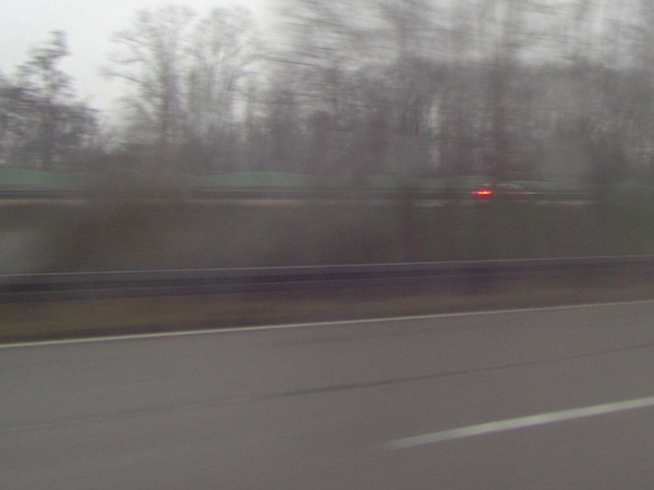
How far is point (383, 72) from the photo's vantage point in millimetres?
21882

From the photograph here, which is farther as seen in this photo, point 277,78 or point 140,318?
point 277,78

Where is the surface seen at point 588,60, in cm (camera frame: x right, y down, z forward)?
(984, -668, 2561)

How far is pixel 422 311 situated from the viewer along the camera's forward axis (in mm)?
9058

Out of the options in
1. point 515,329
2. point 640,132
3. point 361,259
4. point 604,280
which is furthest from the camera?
point 640,132

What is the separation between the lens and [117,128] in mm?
19684

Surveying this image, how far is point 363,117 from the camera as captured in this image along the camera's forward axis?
71.0ft

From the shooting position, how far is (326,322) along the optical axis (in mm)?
8432

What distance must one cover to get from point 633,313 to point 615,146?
17.3 meters

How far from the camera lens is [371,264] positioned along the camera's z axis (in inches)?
393

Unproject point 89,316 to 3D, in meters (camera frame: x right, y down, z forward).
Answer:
(-2.73, 0.78, 8.22)

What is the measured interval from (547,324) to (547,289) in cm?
244

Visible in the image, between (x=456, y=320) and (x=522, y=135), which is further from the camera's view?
(x=522, y=135)

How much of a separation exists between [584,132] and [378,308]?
19179 millimetres

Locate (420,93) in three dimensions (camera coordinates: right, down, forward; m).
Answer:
(3.01, -4.69, 22.23)

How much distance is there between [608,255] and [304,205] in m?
17.4

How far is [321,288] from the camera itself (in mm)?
9778

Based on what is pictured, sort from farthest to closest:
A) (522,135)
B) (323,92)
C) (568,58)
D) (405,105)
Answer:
(568,58) → (405,105) → (323,92) → (522,135)

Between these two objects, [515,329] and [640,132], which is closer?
[515,329]

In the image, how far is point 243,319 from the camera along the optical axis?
8322 millimetres

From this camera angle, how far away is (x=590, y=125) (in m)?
25.2

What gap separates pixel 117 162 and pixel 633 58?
18.1 meters

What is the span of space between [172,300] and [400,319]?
2893 mm
